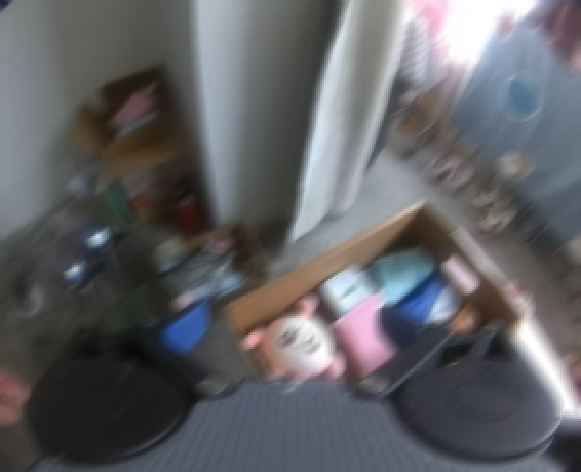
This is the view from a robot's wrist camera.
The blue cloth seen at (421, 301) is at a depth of 38 centimeters.
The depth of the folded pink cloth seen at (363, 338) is 34 centimeters.
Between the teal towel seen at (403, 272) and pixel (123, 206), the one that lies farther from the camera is pixel (123, 206).
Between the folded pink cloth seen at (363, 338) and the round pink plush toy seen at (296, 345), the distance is 9 centimeters.
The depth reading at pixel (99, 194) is 78 centimeters.
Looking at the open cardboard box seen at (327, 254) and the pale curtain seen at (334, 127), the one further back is the pale curtain.
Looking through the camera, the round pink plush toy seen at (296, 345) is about 32 centimeters away.
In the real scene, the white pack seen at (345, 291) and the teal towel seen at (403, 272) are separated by 12 centimeters, point to point.
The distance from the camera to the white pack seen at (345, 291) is 38 centimeters.
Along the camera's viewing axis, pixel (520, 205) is 107 centimeters out.
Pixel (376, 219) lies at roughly 108 centimeters from the camera.
